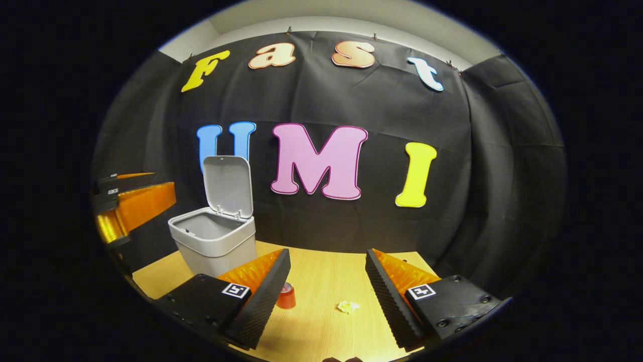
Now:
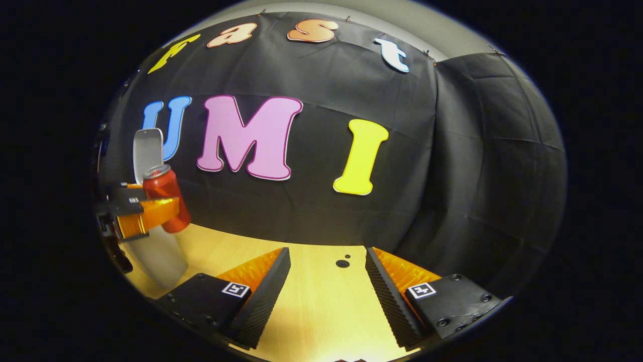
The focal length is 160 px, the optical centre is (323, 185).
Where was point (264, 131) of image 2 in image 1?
[336, 158]
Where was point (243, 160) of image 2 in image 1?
[318, 184]
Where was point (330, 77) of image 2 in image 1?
[383, 105]
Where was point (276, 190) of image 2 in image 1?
[347, 208]
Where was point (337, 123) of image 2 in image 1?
[395, 147]
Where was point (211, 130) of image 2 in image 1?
[285, 157]
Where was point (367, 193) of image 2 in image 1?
[422, 205]
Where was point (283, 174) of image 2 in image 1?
[354, 194]
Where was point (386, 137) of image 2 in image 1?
[435, 155]
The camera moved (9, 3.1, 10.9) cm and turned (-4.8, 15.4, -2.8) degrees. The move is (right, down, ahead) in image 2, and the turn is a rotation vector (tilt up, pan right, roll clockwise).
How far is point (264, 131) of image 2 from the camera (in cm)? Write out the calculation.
In image 1: (336, 158)
Lens distortion: too large to triangulate
Depth ≈ 46.6 cm
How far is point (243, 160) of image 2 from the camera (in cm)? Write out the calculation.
In image 1: (318, 184)
Lens distortion: too large to triangulate
Depth ≈ 48.3 cm
